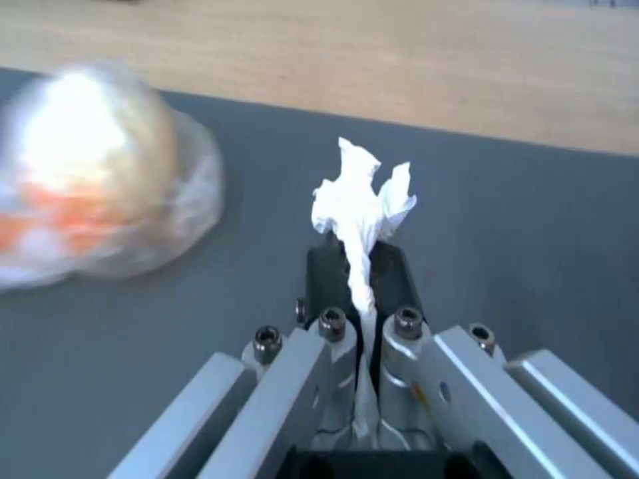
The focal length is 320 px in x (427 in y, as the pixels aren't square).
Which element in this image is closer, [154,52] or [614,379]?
[614,379]

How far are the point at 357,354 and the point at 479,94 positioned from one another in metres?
0.243

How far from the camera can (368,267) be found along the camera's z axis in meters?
0.116

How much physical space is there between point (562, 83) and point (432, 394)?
30.9 cm

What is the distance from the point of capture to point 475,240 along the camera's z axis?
188 millimetres

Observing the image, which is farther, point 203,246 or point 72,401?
point 203,246

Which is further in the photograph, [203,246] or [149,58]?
[149,58]

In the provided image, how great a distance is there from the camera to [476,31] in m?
0.342

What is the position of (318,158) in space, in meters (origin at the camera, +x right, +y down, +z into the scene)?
(-0.002, -0.041, 0.223)

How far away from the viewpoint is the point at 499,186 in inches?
8.38

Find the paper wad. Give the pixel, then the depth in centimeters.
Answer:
(362,199), 13.0 centimeters

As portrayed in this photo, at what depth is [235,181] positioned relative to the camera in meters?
0.209

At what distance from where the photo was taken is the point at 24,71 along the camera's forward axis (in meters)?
0.270

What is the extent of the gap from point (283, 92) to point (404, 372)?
8.54 inches

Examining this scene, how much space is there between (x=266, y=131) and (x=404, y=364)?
17.9 cm

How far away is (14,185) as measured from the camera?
146 millimetres

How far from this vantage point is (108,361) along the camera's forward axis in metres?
0.146

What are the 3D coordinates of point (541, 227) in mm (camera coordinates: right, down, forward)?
(133, -5, 195)
